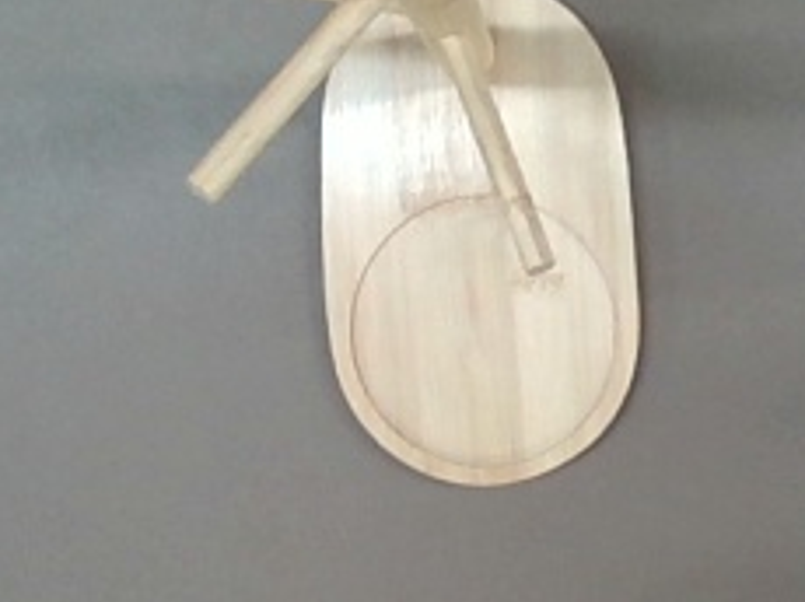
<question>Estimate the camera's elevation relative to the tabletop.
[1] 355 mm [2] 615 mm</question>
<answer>2</answer>
